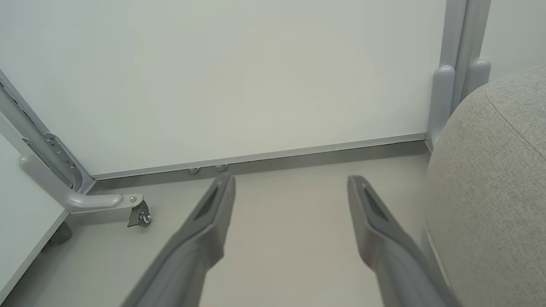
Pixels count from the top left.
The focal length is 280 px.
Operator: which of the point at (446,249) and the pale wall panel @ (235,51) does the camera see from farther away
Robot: It's the pale wall panel @ (235,51).
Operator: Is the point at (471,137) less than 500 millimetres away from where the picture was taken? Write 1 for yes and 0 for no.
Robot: 1
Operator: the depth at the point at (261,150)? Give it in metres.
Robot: It's about 0.713 metres away.
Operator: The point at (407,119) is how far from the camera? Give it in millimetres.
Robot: I'd estimate 618 millimetres.
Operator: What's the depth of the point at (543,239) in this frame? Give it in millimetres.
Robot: It's 191 millimetres away.
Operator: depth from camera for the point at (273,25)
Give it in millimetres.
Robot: 529 millimetres.
